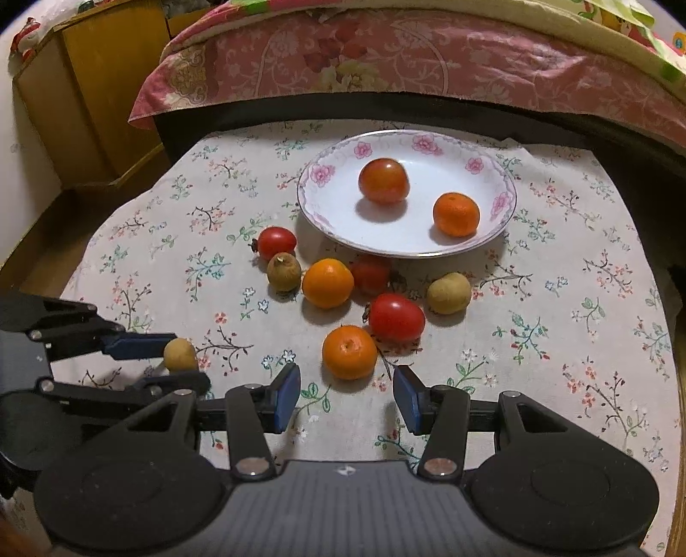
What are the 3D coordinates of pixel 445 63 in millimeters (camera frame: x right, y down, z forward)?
(111, -262, 274)

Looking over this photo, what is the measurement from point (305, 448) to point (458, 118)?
36.8cm

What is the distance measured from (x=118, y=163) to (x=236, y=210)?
26.54 inches

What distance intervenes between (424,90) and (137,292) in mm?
367

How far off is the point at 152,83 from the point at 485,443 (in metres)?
0.60

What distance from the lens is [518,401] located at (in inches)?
3.18

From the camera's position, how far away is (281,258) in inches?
8.59

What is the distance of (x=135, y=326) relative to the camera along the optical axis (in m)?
0.22

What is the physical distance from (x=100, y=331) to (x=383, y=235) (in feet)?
0.69

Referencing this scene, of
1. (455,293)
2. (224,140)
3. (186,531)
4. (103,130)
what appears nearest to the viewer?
(186,531)

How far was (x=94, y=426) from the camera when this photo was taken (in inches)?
3.84

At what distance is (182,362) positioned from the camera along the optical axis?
184mm

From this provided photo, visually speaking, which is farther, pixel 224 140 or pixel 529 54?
pixel 224 140

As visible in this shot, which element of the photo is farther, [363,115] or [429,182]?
[363,115]

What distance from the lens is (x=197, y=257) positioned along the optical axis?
25.9cm

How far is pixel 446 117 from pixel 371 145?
0.379ft

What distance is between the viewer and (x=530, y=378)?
169mm

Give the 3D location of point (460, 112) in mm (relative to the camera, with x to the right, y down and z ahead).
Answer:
(134, -217, 311)

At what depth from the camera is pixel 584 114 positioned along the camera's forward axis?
25.1 centimetres

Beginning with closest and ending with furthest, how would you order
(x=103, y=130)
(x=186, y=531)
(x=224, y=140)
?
1. (x=186, y=531)
2. (x=224, y=140)
3. (x=103, y=130)

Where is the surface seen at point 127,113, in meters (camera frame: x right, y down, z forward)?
(-0.586, -0.496, 0.603)

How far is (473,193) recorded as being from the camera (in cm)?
25.8

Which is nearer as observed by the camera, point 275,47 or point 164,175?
point 275,47
